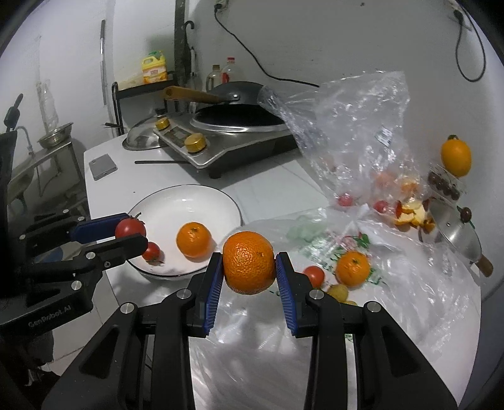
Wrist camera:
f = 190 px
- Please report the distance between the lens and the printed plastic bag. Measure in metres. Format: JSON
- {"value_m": 0.24}
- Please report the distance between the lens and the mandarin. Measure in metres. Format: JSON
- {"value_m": 0.21}
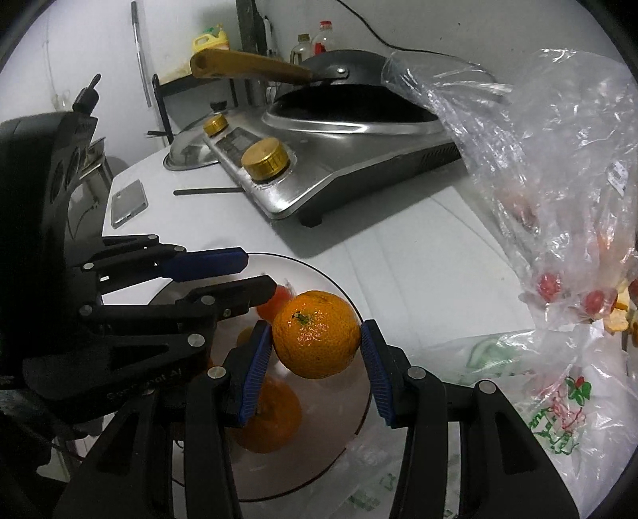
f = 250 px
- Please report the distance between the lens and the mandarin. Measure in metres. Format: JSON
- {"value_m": 0.10}
